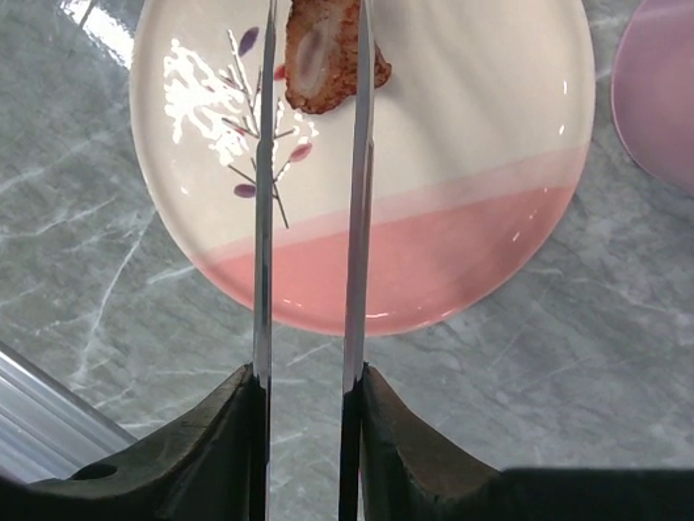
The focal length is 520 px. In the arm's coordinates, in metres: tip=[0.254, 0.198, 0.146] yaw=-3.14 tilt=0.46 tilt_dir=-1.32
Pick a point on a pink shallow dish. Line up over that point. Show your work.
Pink shallow dish: pixel (676, 55)
Spot straight below the gripper: (348, 244)
Offset right in the picture ≈ 0.122 m
Offset up in the picture ≈ 0.087 m
Picture right, in the arm's axes = (cos(yaw), sin(yaw)) = (cos(-3.14), sin(-3.14)) = (-1.000, -0.002)
Picture up, in the arm's axes = (-sin(yaw), cos(yaw)) = (0.002, -1.000)
Move = offset right · picture right + offset up · picture up = 0.122 · (-1.000, -0.002) + 0.087 · (0.002, -1.000) = (-0.122, -0.087) m
Goal = tip + move = (0.254, 0.198) + (-0.122, -0.087) = (0.132, 0.111) m
Distance to move = √((-0.122)² + (-0.087)²) = 0.150 m
Lined up to begin with (within 0.02 m)? 0.150 ≥ 0.02, so no
